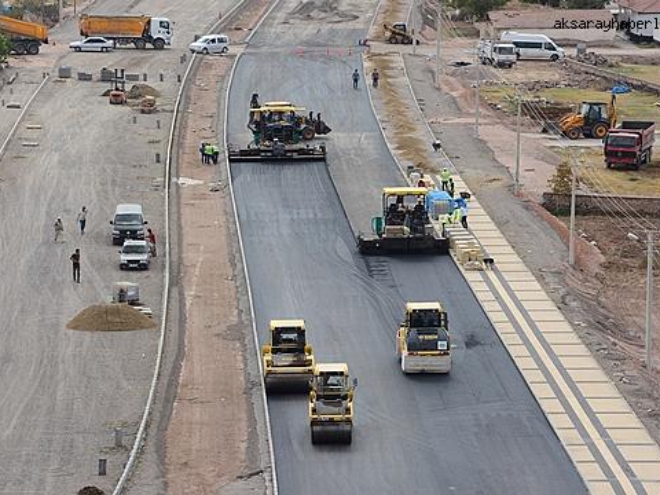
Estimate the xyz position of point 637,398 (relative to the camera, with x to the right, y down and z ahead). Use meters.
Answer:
(9.62, 4.71, 60.75)

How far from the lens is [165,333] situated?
68883 millimetres

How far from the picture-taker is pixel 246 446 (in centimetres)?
5623

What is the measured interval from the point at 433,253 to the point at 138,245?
12117 mm

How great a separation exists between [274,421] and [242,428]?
3.19ft

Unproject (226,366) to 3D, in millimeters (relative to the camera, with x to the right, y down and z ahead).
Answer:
(-3470, 3975, 64719)

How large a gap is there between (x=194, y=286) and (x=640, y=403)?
2160 cm

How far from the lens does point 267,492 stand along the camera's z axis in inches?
2053

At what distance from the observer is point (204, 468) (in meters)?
54.4

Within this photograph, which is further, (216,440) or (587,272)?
(587,272)

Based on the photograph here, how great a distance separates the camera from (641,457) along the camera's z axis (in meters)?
55.0

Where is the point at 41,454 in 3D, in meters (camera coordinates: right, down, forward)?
(-8.40, 6.03, 56.39)

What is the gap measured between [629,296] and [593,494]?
91.8 ft

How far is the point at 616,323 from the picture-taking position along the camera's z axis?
72798 millimetres

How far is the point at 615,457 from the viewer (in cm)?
5502

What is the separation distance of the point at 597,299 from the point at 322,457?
2389 cm

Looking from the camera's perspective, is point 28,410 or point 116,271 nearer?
point 28,410

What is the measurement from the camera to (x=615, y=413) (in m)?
59.1

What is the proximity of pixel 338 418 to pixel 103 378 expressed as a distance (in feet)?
38.1

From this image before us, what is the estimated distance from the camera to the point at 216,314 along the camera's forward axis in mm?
71337
